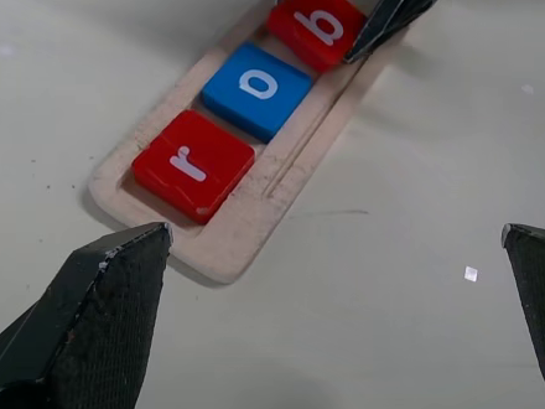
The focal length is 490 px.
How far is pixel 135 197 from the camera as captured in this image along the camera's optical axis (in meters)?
0.161

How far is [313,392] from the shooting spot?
0.140 meters

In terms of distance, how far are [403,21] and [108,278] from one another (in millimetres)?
155

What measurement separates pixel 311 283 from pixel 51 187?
0.089 meters

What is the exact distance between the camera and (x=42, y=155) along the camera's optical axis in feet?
0.533

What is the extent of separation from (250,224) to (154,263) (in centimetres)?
6.8

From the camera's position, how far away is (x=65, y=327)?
0.207 feet

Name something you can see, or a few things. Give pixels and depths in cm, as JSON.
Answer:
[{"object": "long light-wood tray", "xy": [223, 237], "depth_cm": 15.8}]

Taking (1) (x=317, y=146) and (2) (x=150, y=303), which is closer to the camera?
(2) (x=150, y=303)

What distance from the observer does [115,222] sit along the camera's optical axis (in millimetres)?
158

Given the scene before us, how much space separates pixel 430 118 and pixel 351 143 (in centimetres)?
3.6

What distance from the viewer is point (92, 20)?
189mm

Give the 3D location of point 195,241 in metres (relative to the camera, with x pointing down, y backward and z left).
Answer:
(0.012, -0.157, 0.024)

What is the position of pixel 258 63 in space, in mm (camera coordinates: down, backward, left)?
(-53, -186, 5)

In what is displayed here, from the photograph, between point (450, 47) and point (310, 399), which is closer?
point (310, 399)

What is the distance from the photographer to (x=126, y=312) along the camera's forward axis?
3.15 inches

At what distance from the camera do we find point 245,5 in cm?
20.4

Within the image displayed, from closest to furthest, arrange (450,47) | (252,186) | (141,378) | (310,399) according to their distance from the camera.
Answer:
(141,378)
(310,399)
(252,186)
(450,47)
